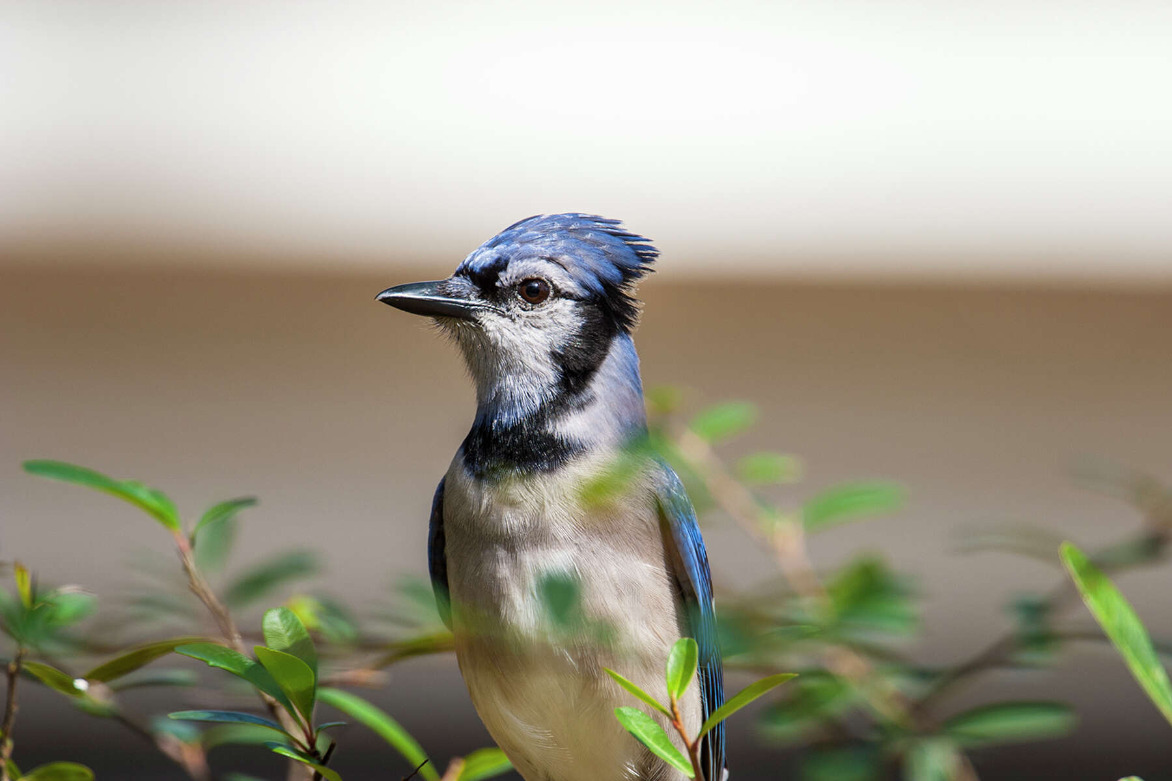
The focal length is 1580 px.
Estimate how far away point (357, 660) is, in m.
0.37
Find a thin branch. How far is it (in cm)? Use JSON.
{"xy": [794, 571], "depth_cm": 42.6}
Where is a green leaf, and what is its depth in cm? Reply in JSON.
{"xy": [112, 489], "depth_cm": 32.0}
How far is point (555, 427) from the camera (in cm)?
40.6
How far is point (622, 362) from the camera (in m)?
0.42
